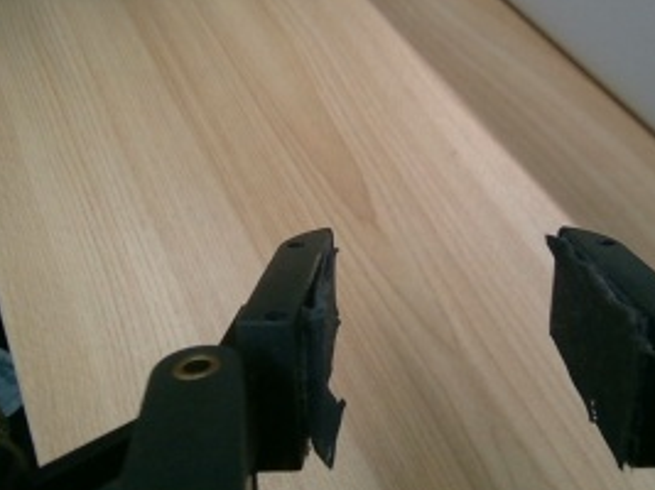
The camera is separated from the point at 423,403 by 6 inches.
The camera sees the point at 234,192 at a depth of 8 inches.
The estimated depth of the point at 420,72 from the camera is 8 inches.
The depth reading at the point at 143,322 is 7 inches.
